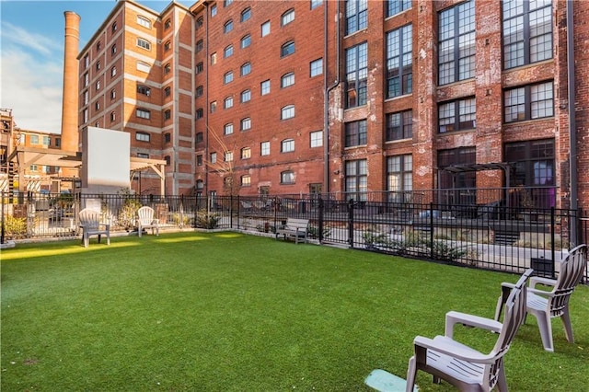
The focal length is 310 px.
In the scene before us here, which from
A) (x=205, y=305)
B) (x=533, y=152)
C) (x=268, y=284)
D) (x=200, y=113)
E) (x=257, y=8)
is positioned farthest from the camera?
(x=200, y=113)

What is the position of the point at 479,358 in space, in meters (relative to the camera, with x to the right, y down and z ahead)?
(1.19, 1.04, 1.96)

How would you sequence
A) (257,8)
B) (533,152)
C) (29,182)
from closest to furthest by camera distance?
(533,152)
(29,182)
(257,8)

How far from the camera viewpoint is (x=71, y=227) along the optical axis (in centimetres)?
1323

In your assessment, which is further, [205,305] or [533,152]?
[533,152]

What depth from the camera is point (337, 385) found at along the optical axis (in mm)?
2693

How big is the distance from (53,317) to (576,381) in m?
5.90

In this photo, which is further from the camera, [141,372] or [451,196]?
[451,196]

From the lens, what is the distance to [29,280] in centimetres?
593

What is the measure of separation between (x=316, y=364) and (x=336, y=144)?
69.0 ft

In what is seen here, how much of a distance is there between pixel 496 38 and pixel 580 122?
7.46 metres

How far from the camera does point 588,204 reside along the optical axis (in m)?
11.3

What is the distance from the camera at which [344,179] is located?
22922 millimetres

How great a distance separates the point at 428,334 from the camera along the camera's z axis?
146 inches

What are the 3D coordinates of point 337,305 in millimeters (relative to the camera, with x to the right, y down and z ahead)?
(654, 1681, 4684)

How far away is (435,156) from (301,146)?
10.9 m

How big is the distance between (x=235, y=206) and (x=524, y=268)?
13.7 metres

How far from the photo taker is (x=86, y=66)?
47.5 metres

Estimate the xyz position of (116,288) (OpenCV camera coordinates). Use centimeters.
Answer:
(-317, 165, 545)

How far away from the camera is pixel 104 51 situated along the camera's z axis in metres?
40.8

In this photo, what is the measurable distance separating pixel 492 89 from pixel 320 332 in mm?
17824

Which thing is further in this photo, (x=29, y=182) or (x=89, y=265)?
(x=29, y=182)

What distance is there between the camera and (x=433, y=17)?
18.8 m
